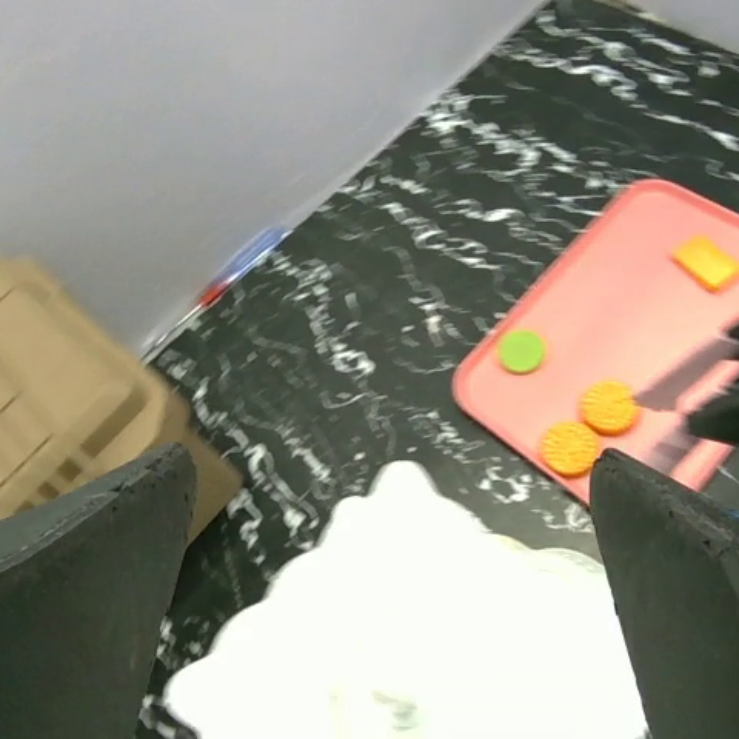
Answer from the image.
### When laying out callouts, which side of the round yellow biscuit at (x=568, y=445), right or left, is nearer the gripper?
a: right
b: left
b

### From the camera's view, which way, right or left, would the gripper need to slide to meet the round yellow biscuit?
a: left
b: right
b

